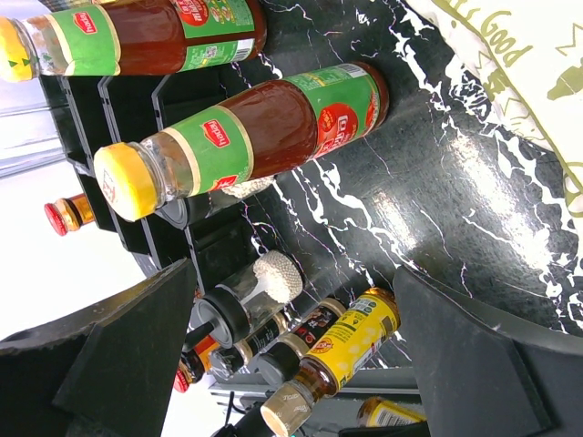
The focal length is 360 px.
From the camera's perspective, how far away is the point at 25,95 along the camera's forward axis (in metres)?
0.71

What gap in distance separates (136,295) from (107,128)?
19.38 inches

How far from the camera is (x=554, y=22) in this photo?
0.466 feet

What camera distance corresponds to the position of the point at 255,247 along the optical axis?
0.46m

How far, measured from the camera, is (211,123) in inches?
6.65

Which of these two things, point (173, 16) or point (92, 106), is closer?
point (173, 16)

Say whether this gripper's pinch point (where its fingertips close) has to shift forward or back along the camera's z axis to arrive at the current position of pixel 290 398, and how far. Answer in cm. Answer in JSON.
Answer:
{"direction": "forward", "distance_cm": 10.1}

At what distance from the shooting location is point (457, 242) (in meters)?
0.26

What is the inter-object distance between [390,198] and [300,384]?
15.8 cm

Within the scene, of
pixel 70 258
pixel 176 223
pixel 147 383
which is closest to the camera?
pixel 147 383

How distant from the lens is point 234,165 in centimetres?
17.4

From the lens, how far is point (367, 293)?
1.080ft

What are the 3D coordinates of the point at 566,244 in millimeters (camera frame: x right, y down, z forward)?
(165, 13, 214)

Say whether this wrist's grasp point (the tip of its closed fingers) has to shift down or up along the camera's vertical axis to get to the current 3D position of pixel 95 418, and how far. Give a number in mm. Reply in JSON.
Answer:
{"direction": "down", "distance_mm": 23}

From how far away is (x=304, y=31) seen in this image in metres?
0.28

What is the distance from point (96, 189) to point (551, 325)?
681 millimetres

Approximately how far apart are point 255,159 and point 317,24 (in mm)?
150

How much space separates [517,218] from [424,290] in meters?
0.16

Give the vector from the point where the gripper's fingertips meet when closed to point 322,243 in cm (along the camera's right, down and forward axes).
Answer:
(3.0, 0.2, 21.9)

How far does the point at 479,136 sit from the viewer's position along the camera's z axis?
22.2 cm

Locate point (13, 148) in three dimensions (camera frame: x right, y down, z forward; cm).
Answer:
(-66.7, -17.4, 83.4)

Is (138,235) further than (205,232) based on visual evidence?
Yes

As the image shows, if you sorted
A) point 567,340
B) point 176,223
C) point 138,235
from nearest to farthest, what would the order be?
point 567,340 → point 176,223 → point 138,235

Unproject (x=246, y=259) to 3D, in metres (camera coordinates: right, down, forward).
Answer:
(-0.067, 0.052, 0.494)

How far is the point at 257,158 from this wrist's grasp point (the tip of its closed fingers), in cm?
6.3

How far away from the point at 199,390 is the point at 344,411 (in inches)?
22.37
